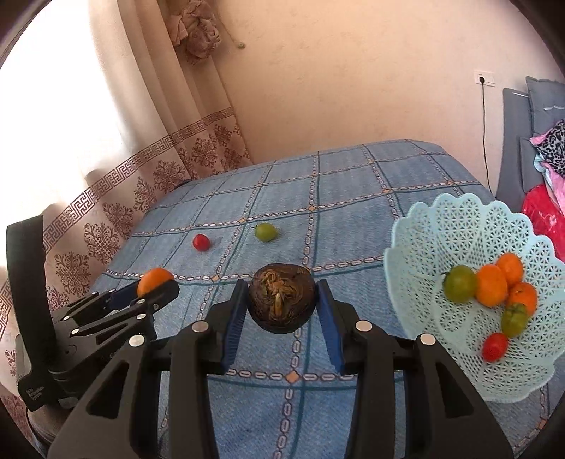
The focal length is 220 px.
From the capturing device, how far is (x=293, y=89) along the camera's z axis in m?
0.958

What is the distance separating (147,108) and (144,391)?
0.791 meters

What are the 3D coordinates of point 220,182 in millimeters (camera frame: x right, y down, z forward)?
(-160, -134, 566)

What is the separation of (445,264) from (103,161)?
79.2 centimetres

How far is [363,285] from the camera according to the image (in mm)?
211

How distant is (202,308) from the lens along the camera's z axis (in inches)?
10.01

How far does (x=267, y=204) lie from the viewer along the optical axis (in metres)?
0.398

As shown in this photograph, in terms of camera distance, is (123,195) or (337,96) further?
(337,96)

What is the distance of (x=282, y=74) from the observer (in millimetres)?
913

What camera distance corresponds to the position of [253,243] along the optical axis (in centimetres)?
32.8

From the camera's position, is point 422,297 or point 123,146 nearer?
point 422,297

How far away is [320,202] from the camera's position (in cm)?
35.6

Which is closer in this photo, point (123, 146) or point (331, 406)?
point (331, 406)

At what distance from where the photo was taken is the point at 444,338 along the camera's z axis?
0.415 ft

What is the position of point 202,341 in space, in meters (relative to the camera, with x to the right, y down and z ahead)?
(-0.029, 0.042, 0.071)

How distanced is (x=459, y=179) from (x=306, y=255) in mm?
308

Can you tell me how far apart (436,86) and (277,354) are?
1337 millimetres

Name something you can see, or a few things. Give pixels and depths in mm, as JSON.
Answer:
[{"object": "table", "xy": [353, 198], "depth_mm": 334}, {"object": "bulb", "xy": [281, 303], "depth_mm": 101}]
